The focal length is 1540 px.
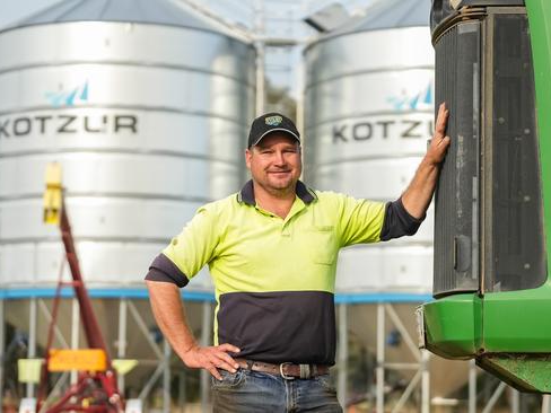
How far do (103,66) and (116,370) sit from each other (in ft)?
21.1

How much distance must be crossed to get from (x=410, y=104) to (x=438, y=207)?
24.3m

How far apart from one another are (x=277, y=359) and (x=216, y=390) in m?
0.27

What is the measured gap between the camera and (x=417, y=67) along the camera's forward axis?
30107mm

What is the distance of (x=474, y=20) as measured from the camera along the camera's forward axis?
18.0 ft

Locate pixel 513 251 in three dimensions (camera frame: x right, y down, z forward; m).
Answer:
(0.82, 0.15, 5.28)

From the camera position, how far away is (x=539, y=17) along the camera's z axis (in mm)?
5253

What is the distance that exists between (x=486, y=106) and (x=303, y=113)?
27.7m

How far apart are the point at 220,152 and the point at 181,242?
1002 inches

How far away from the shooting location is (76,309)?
3118 cm

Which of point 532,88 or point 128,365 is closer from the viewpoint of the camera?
point 532,88

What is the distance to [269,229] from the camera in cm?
590

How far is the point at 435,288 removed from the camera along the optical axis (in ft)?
19.0

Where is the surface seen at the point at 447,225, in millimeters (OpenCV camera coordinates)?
(629, 68, 5606)

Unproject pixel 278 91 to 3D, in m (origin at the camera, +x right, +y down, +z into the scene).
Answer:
(0.10, -4.01, 53.79)

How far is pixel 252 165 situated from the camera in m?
5.93

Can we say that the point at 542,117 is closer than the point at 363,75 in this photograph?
Yes

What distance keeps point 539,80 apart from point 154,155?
25.4 metres

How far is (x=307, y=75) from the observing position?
32.6 m

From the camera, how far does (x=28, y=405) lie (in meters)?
24.8

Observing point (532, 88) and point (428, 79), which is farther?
point (428, 79)
